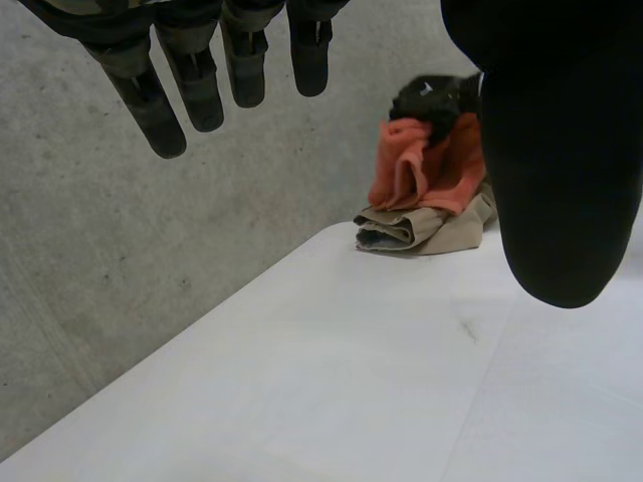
Query: How far does the camera sit from the beige cloth at (431, 230)?
A) 126.6 cm
B) 62.3 cm
C) 30.7 cm
Result: B
Query: How far does the camera sit from the orange towel at (423, 166)?
A) 117.8 cm
B) 394.1 cm
C) 215.5 cm
D) 64.4 cm
Result: D
Query: How far does the camera sit from point (161, 177)?
A) 146.1 cm
B) 301.7 cm
C) 70.8 cm
Result: C
Query: How far does the camera sit from point (331, 220)?
A) 106.0 cm
B) 151.7 cm
C) 74.1 cm
D) 51.8 cm
Result: A
Query: How far does the camera sit from point (555, 436)?
A) 14.9 cm
B) 28.4 cm
C) 54.1 cm
Result: B
Query: How far does the camera sit from point (39, 385)?
A) 27.4 cm
B) 228.2 cm
C) 112.6 cm
D) 55.5 cm
Result: D
Query: does point (432, 164) exceed 50 cm in distance from the camera
A) Yes
B) No
Result: A
Query: Of the two, point (145, 253) and point (382, 456), which one is farther back?
A) point (145, 253)
B) point (382, 456)
Result: A
